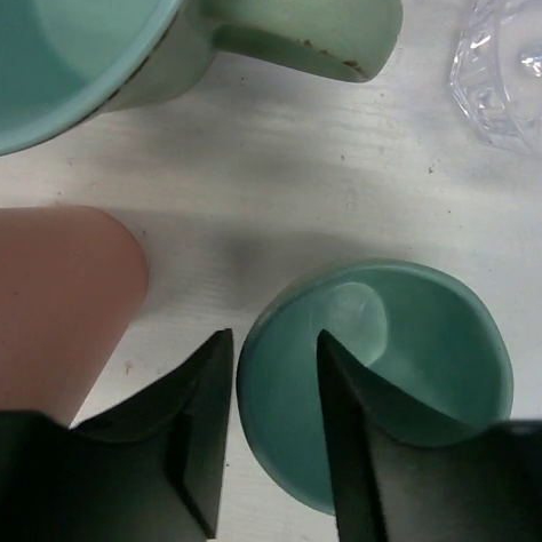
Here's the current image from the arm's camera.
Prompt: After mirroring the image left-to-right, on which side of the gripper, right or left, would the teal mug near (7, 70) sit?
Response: right

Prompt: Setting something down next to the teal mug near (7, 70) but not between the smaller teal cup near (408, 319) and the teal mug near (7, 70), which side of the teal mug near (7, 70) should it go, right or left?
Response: left

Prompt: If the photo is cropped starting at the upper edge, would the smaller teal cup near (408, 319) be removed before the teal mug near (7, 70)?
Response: no

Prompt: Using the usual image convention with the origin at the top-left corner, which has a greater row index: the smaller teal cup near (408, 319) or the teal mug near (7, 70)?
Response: the smaller teal cup

